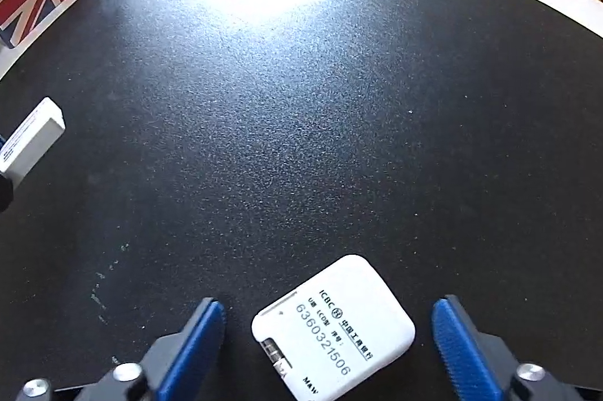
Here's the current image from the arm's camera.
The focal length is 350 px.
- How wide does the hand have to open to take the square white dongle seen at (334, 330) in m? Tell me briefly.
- Around 0.047 m, I'd say.
